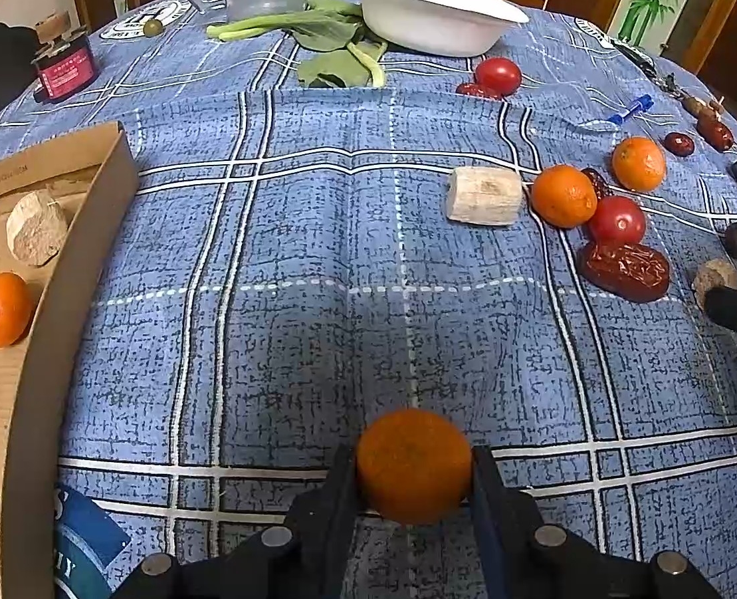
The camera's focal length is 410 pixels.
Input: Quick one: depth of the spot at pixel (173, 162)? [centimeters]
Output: About 20.3 cm.
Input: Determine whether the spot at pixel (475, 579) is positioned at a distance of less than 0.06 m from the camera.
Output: Nope
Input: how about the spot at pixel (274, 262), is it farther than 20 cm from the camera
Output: Nope
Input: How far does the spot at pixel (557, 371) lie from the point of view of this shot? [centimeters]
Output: 14.2 cm or so.
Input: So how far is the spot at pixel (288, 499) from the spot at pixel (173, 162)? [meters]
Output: Looks like 0.187 m.
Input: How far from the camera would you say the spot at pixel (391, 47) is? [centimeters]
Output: Approximately 29.3 cm.
